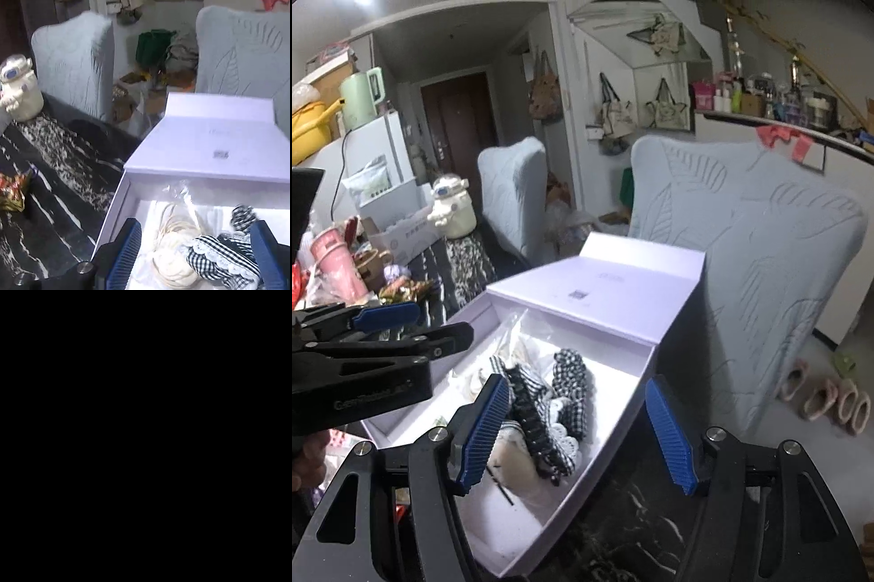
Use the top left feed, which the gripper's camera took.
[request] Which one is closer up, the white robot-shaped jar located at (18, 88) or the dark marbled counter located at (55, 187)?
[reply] dark marbled counter
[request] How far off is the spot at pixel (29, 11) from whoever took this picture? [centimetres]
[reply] 272.3
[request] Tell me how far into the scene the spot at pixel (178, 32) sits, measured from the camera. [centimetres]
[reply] 187.8
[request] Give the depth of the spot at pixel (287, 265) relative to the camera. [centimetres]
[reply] 6.5
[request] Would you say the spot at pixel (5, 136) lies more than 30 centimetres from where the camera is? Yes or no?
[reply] Yes
